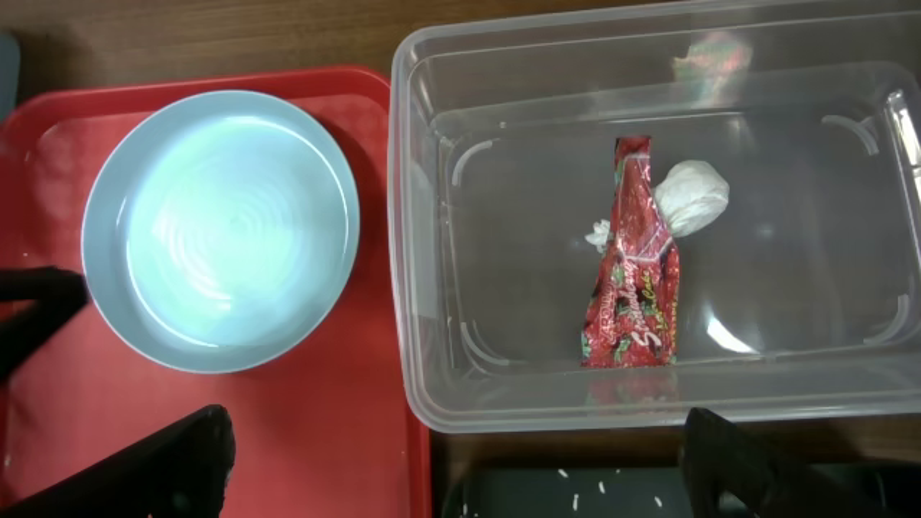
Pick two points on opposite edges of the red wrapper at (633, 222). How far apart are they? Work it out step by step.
True size ~ 13.2 cm
Edge pixels: (627, 366), (637, 137)
Size in the image = sqrt((637 - 627)**2 + (366 - 137)**2) = 229 px
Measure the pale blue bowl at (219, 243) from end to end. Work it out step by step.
True size ~ 18.5 cm
Edge pixels: (220, 91), (220, 371)
Size in the image = 371 - 91 = 280 px
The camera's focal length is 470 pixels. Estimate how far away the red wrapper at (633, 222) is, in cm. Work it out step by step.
Distance = focal length * true size / size in the image = 470 * 13.2 / 229 = 27.1 cm
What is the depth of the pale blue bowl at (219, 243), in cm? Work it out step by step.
Distance = focal length * true size / size in the image = 470 * 18.5 / 280 = 31.1 cm
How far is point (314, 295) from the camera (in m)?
0.302
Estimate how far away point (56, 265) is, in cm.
32.1
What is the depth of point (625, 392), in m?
0.227
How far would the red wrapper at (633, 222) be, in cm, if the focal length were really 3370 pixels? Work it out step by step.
Distance = focal length * true size / size in the image = 3370 * 13.2 / 229 = 194.3 cm
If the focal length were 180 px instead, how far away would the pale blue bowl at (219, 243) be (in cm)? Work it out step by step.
Distance = focal length * true size / size in the image = 180 * 18.5 / 280 = 11.9 cm
